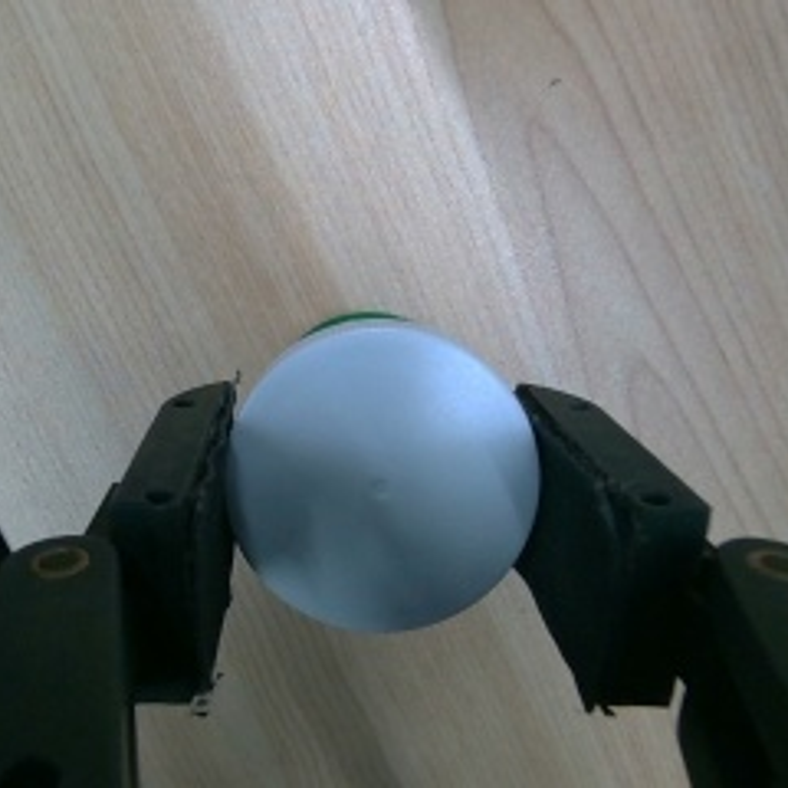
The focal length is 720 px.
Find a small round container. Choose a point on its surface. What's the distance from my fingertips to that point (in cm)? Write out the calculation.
Where the fingertips would meet: pixel (367, 435), depth ≈ 11.2 cm
Small round container: pixel (379, 477), depth ≈ 8.2 cm
Forward = object depth - fingertip depth = 8.2 - 11.2 = -3.0 cm
Right of the fingertips ≈ -0.1 cm
Down from the fingertips ≈ 0.3 cm
Total distance = √(forward² + right² + down²) = √((-3.0)² + (-0.1)² + 0.3²) = 3.0 cm
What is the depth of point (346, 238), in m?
0.137
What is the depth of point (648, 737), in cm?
14.8
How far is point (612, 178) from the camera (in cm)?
13.3
